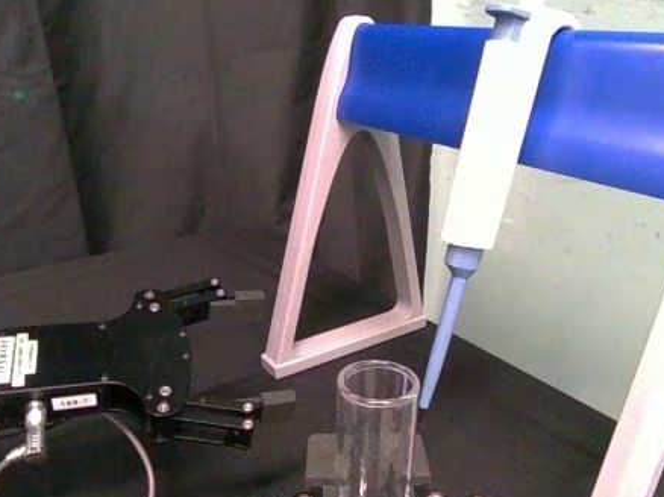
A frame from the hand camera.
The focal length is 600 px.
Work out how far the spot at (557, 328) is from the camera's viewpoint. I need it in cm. Roughly 82.1 cm from the viewpoint.
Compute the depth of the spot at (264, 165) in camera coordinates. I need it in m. 0.790 m, roughly.
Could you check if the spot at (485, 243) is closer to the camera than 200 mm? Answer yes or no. No
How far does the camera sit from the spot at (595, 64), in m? 0.284 m.
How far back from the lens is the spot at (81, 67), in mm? Estimated at 645 mm.
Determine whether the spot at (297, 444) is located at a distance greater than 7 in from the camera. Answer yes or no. Yes
